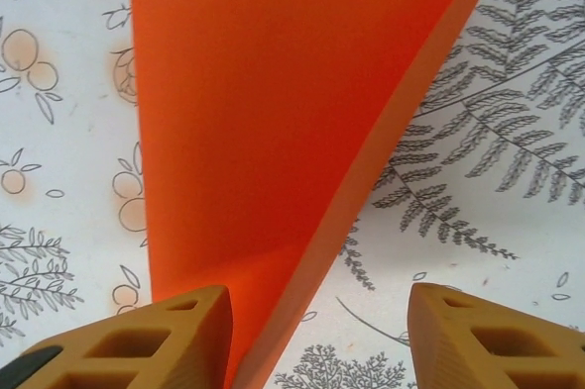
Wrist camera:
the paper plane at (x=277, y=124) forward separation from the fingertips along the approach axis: 1.3 inches
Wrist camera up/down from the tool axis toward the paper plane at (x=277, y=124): up
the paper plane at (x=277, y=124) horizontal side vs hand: left
